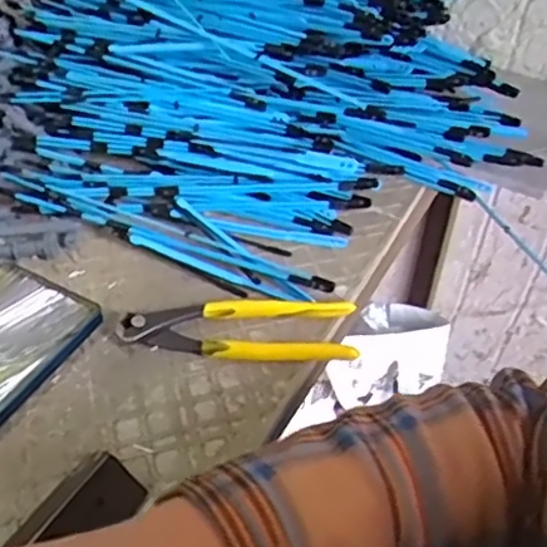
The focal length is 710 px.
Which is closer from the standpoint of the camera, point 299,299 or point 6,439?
point 6,439

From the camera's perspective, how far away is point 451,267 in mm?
954

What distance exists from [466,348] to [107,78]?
659mm

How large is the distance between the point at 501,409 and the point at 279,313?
0.214m

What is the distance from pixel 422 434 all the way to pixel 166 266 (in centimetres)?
29.2

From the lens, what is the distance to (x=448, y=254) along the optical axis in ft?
3.070

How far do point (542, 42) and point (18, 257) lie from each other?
0.518 meters

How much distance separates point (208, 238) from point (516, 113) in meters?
0.308

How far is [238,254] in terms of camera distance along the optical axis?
1.781 feet

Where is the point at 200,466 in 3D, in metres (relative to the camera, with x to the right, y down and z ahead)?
(-0.045, 0.117, 0.441)

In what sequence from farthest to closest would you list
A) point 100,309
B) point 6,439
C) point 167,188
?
point 167,188 > point 100,309 > point 6,439

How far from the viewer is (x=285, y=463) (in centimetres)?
28.5

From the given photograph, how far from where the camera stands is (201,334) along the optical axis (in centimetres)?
50.8

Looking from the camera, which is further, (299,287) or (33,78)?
(33,78)

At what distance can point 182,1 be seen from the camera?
0.635 metres

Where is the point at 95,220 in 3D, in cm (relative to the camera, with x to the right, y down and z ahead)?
(-13.9, -4.2, 56.1)

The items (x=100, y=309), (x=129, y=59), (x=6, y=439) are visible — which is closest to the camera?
(x=6, y=439)

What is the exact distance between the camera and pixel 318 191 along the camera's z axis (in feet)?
1.940

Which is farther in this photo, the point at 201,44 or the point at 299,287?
the point at 201,44

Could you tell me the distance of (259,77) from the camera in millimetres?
614

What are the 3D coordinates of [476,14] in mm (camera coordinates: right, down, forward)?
(204, -260, 706)

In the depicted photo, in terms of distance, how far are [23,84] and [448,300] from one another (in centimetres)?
62.3

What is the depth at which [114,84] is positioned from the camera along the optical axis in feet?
2.107
